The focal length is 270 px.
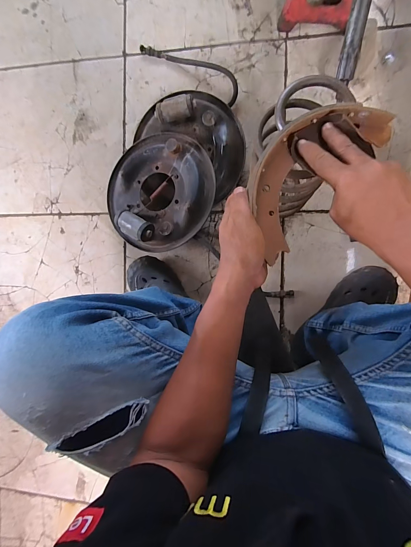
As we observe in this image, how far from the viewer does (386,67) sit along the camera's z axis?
0.602m

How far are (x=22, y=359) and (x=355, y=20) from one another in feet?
1.982

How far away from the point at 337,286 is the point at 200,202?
0.372 meters

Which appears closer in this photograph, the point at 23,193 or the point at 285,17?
the point at 285,17

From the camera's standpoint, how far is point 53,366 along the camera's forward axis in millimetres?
248

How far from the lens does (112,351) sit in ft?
0.942

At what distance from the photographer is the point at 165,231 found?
1.977 ft

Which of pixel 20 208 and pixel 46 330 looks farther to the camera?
pixel 20 208

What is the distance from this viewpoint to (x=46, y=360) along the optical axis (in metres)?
0.246

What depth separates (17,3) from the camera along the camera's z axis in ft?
2.364

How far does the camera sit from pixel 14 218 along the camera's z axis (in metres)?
0.763

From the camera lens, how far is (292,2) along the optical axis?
57.5cm

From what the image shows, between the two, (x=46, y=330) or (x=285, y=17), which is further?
(x=285, y=17)

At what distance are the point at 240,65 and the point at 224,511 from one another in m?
0.822

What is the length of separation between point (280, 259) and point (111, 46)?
0.699m

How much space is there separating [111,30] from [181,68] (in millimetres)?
212

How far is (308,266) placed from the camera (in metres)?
0.655

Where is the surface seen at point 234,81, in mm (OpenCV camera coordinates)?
(70, -457, 639)

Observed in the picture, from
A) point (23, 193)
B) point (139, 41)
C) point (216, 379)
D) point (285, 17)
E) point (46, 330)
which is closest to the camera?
point (46, 330)

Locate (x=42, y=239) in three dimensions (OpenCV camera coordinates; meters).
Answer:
(-0.454, -0.096, 0.753)

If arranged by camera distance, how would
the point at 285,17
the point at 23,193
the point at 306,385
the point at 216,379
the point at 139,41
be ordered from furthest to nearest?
the point at 23,193
the point at 139,41
the point at 285,17
the point at 306,385
the point at 216,379

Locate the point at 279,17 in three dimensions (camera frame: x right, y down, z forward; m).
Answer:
(0.173, -0.600, 0.631)

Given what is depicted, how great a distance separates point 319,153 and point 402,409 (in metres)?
0.306
